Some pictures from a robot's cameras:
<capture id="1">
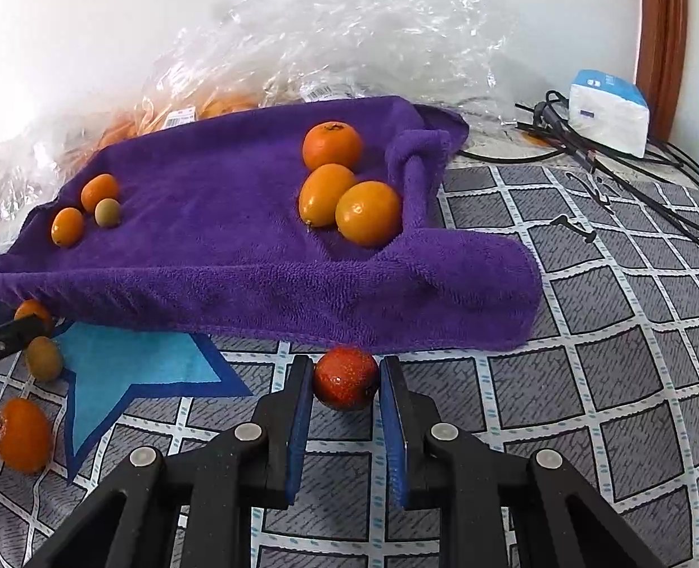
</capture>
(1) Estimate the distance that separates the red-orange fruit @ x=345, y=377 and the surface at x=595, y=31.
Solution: Approximately 21.1 in
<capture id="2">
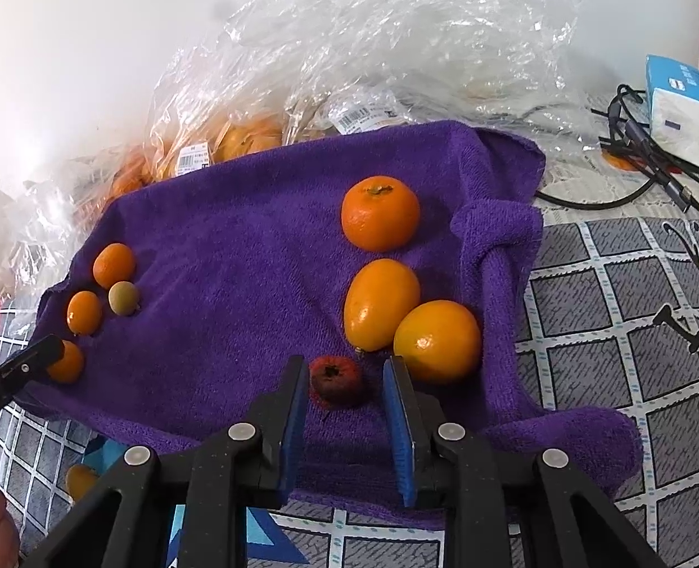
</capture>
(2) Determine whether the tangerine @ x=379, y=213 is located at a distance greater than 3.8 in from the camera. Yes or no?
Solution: Yes
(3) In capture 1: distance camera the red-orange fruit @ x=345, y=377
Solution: Approximately 4.2 in
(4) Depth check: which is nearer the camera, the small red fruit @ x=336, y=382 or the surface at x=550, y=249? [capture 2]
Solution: The small red fruit @ x=336, y=382
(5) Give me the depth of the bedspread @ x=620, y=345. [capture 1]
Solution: Approximately 4.7 in
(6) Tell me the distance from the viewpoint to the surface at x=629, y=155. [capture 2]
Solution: Approximately 7.6 in
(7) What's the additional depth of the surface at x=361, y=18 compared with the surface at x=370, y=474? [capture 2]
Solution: Approximately 5.9 in
